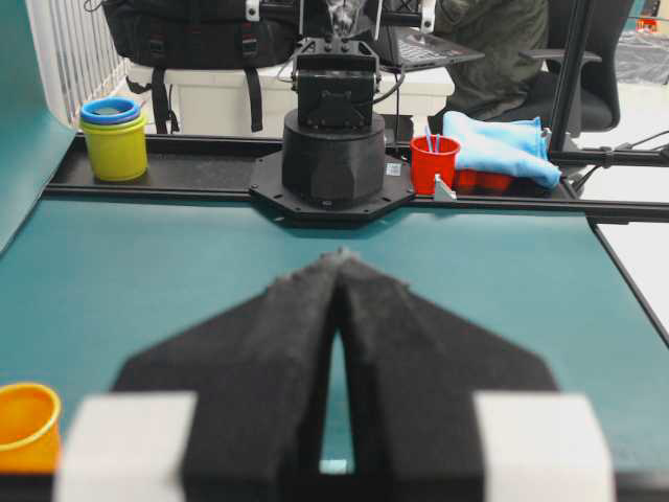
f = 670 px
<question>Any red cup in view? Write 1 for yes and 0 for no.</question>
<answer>1</answer>
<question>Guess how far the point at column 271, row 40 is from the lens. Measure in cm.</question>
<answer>The picture puts the point at column 271, row 40 at a depth of 159.4 centimeters.</answer>
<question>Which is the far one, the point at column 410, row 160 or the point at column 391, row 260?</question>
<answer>From the camera's viewpoint, the farther of the point at column 410, row 160 and the point at column 391, row 260 is the point at column 410, row 160.</answer>
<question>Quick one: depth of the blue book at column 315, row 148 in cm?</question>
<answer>I don't see any blue book in this image.</answer>
